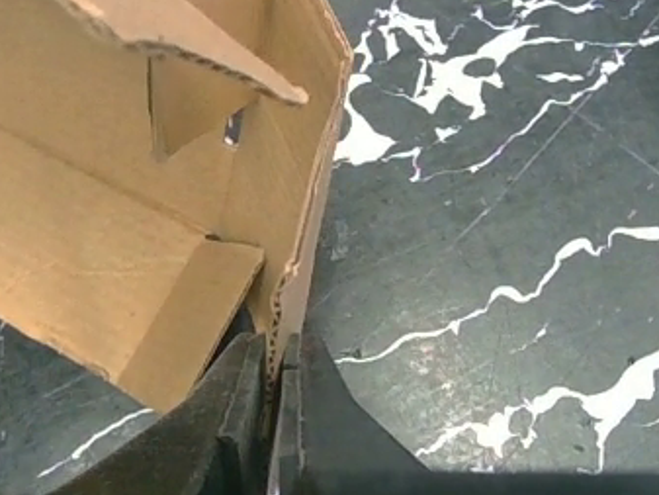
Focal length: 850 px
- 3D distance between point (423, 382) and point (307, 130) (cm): 8.6
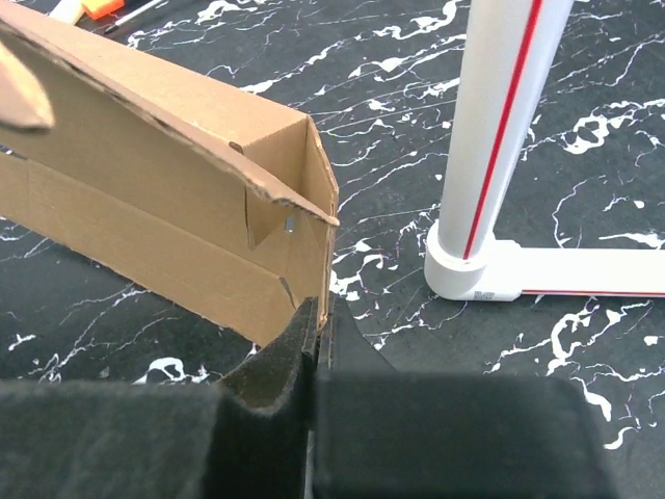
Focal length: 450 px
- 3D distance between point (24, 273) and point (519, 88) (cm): 31.8
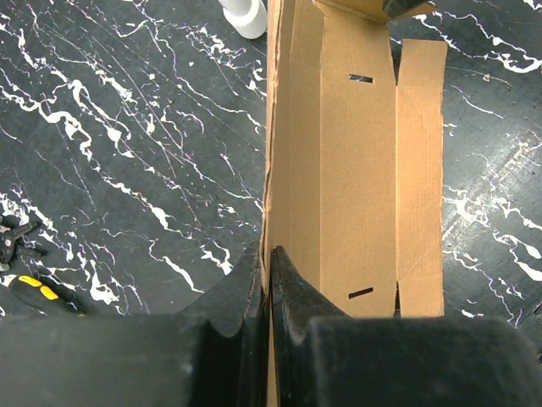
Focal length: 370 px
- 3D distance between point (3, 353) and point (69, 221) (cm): 47.1
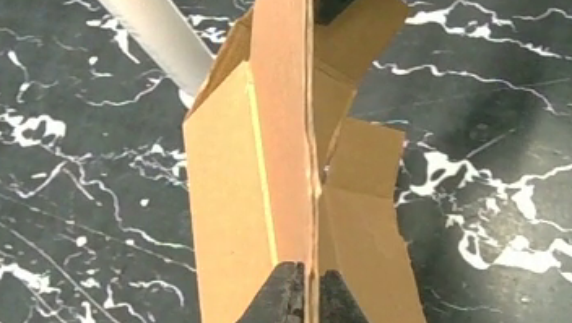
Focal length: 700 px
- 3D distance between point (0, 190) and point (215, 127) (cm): 26.2
